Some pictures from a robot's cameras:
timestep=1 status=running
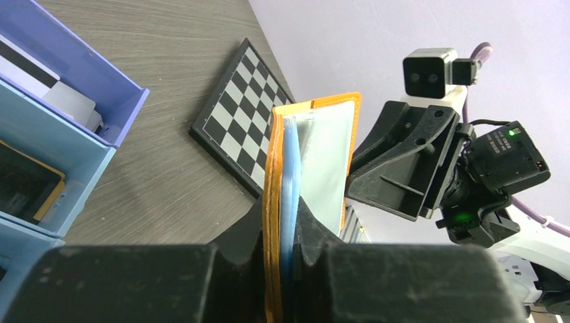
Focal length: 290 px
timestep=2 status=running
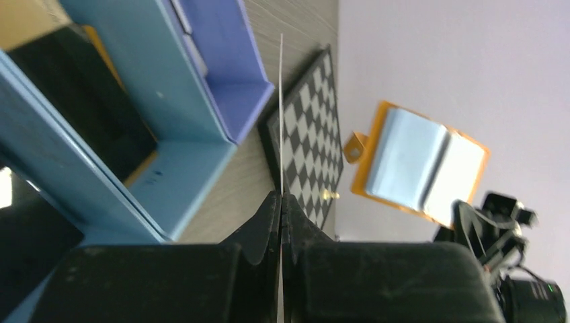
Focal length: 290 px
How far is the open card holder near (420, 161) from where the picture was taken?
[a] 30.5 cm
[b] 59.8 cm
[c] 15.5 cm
a
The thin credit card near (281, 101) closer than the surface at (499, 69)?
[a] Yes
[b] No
a
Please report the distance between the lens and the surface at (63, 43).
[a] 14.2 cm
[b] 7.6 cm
a
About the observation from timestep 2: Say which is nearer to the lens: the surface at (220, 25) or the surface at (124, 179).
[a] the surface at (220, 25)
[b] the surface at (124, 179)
b
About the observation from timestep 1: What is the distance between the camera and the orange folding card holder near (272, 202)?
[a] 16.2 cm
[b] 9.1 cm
b
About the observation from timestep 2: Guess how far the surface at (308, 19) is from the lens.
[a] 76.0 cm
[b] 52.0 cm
b
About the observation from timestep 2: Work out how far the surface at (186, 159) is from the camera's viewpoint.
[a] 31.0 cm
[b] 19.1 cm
b
